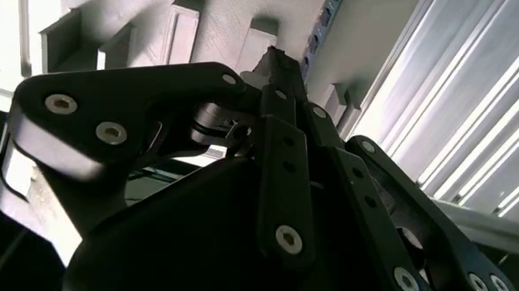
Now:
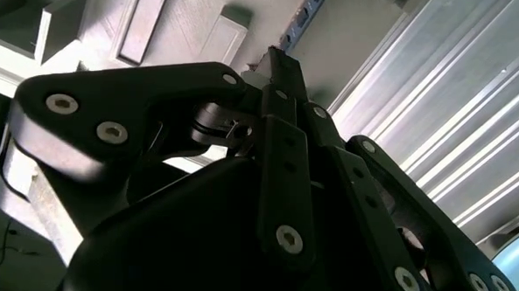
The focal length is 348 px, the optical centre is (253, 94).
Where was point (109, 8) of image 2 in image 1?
[150, 39]
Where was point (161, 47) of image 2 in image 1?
hidden
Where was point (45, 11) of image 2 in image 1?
[100, 52]
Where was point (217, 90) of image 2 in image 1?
on the gripper
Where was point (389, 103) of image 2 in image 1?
[425, 84]
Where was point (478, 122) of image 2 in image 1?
out of view
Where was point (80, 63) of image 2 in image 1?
hidden
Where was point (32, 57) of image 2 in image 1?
hidden
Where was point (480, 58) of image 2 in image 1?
[509, 25]
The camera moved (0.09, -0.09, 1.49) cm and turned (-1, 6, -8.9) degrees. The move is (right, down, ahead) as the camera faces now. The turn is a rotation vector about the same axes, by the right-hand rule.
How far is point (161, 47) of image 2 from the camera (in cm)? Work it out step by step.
Same point in image 1: hidden, so can't triangulate
Depth ~ 21.0 cm
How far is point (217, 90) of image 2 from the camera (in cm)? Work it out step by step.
Same point in image 1: it moves with the camera, so can't triangulate
Depth ~ 10.9 cm
